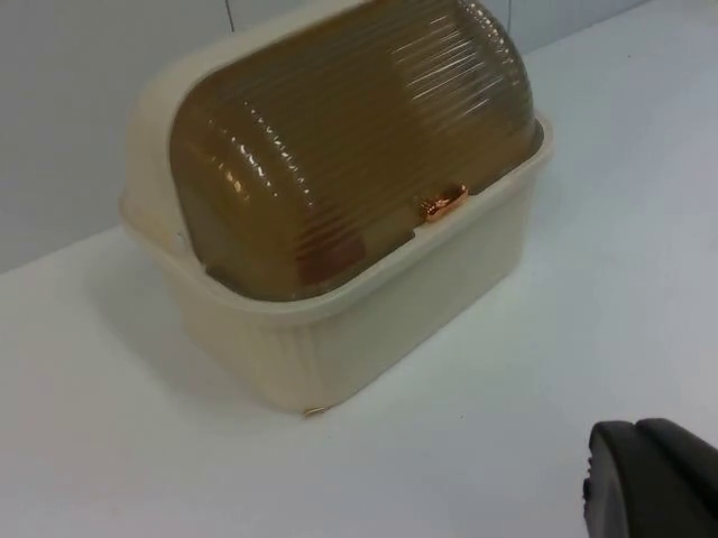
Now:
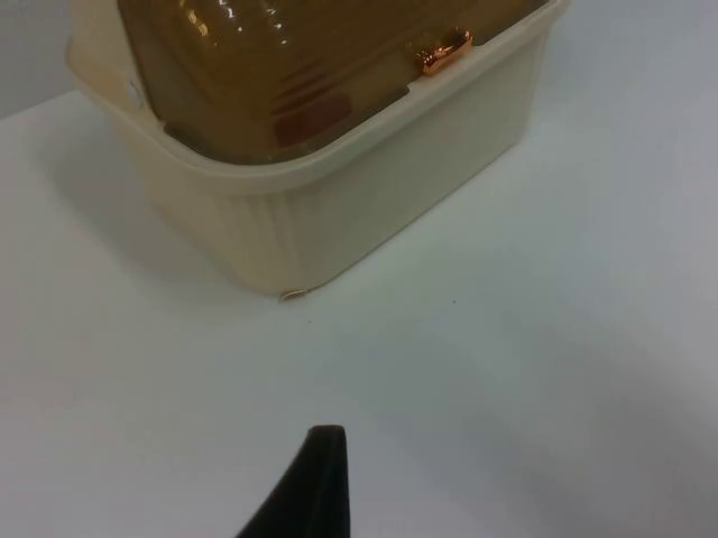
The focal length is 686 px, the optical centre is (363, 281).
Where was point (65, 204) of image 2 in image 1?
[109, 331]
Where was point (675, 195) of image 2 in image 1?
[660, 319]
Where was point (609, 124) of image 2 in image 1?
[597, 254]
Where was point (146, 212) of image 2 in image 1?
[181, 337]
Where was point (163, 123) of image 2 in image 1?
[204, 266]
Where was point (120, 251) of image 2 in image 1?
[157, 374]
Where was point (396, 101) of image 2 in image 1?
[404, 244]
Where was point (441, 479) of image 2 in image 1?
out of view
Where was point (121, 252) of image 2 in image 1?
[158, 375]
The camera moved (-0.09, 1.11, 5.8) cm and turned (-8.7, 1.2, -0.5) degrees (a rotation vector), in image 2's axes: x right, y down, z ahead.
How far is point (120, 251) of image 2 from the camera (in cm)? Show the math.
In image 1: (157, 374)
Lens distortion: small
Without the rotation = (157, 374) rotated by (8.7, -1.2, 0.5) degrees = (143, 268)
Disparity in x = 143 - 120 = 23 px
Pixels from centre = 143 - 363 = -220 px
Depth = (focal length × move right - pixels from centre × move ahead) / disparity = (686 × (-0.09) - (-220) × 5.8) / 23 = (-61.74 - (-1276)) / 23 = 1214.26 / 23 = 52.8 cm
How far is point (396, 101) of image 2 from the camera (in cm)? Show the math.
In image 1: (404, 244)
Lens distortion: small
Without the rotation = (404, 244) rotated by (8.7, -1.2, 0.5) degrees = (391, 138)
Disparity in y = 138 - 101 = 37 px
Pixels from centre = 138 - 281 = -143 px
Depth = (focal length × move down - pixels from centre × move ahead) / disparity = (686 × 1.11 - (-143) × 5.8) / 37 = (761.46 - (-829.4)) / 37 = 1590.86 / 37 = 43.0 cm
